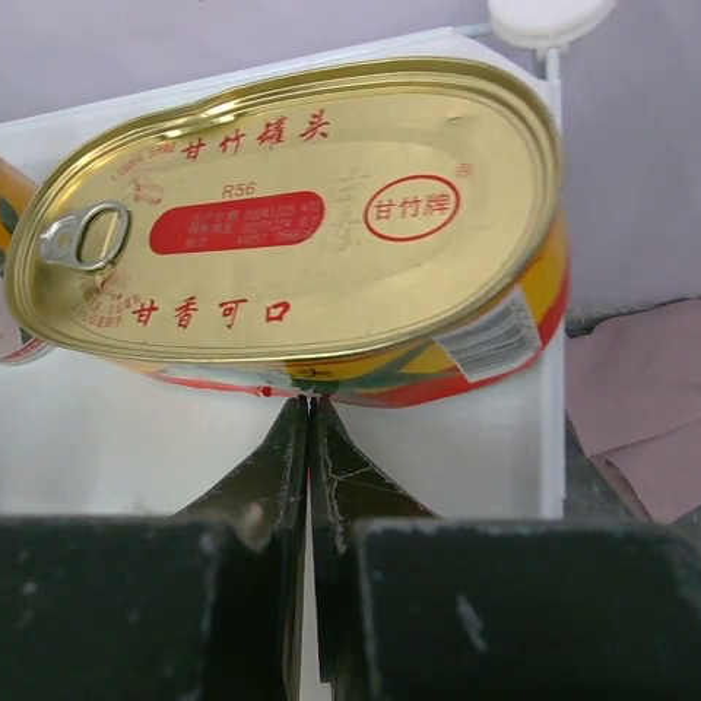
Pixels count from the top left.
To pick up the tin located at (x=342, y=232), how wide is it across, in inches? approx. 3.1 inches
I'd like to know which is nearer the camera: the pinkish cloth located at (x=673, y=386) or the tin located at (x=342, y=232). the tin
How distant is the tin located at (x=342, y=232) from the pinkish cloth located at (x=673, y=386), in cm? approx. 34.2 centimeters
